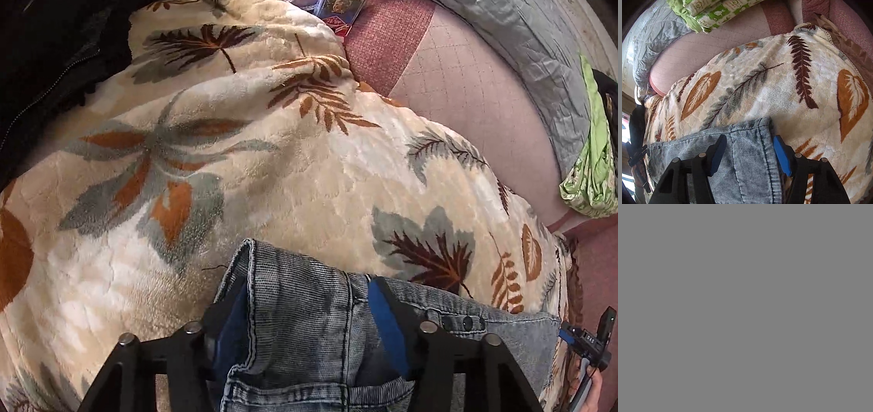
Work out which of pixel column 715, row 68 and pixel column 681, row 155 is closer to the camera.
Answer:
pixel column 681, row 155
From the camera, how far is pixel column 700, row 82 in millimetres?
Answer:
about 260 millimeters
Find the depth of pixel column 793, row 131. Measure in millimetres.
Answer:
about 128 millimeters
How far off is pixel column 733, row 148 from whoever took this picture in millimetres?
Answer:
about 140 millimeters
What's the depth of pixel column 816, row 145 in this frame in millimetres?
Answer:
about 108 millimeters
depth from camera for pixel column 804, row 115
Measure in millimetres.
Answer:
about 129 millimeters
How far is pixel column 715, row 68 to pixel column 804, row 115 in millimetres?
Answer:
about 262 millimeters
